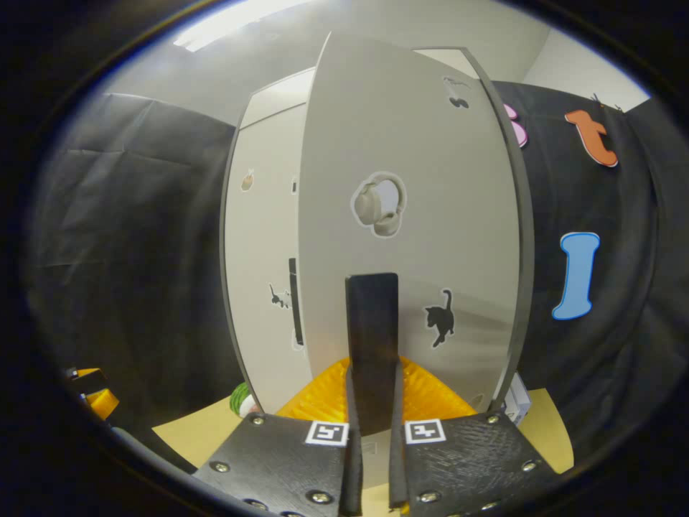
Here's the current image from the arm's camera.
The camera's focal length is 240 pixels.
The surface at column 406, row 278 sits 7 in from the camera.
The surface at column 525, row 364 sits 20 in from the camera.
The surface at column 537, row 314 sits 19 in from the camera.
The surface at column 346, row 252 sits 7 in from the camera.
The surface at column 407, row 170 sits 7 in from the camera.
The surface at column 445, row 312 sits 7 in from the camera.
